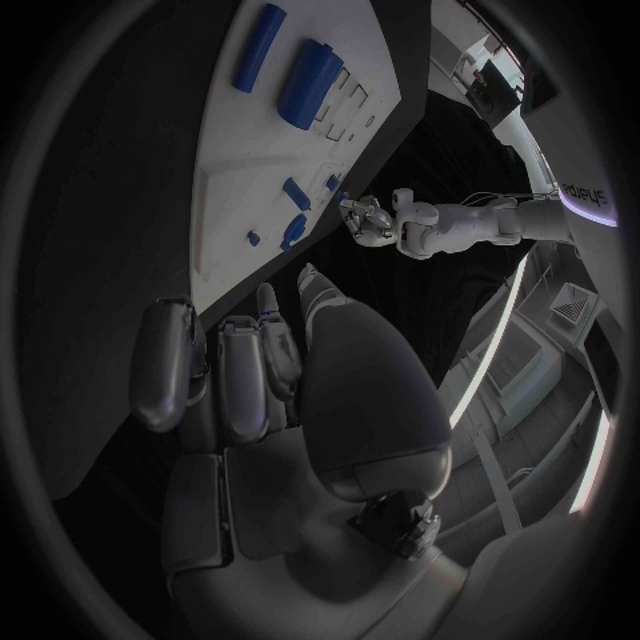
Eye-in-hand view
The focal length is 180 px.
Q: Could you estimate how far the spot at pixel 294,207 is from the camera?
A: 30.3 cm
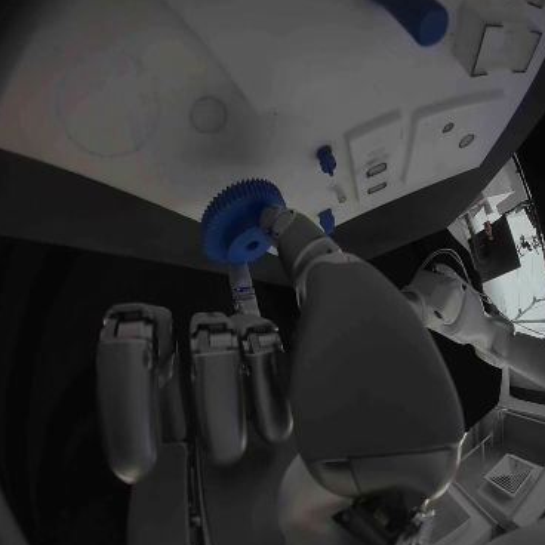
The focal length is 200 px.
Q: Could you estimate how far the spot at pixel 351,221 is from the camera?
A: 32.0 cm
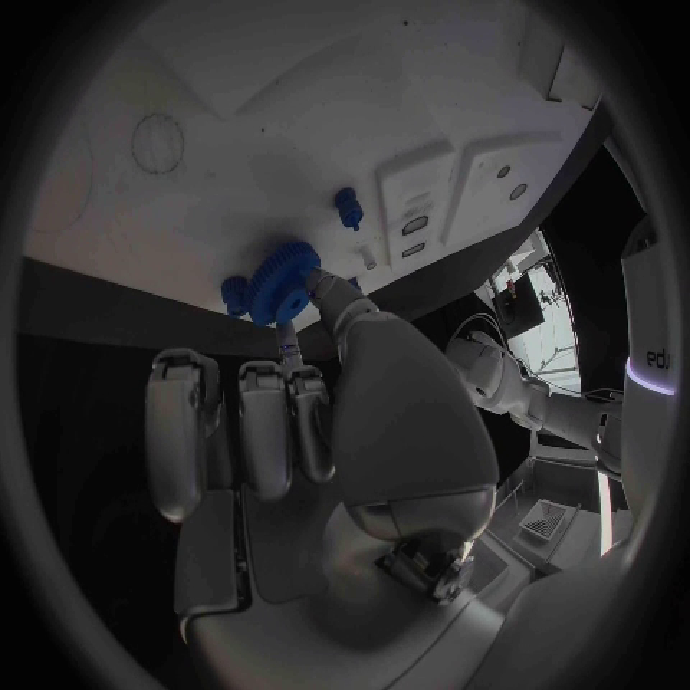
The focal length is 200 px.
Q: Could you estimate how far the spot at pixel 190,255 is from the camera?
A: 9.2 cm
